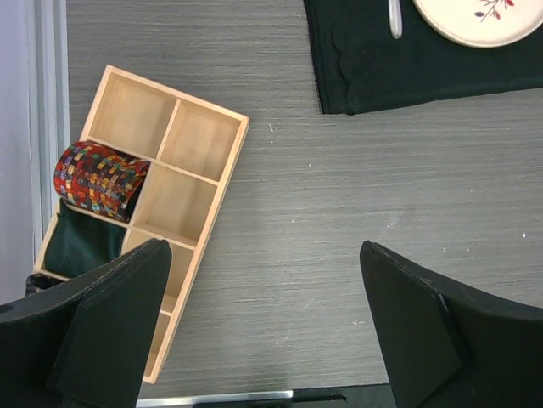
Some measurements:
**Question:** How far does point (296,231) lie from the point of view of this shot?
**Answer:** 42.2 cm

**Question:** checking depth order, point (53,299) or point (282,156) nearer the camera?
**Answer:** point (53,299)

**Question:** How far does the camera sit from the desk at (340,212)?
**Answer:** 42.5 cm

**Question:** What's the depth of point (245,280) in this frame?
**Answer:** 41.8 cm

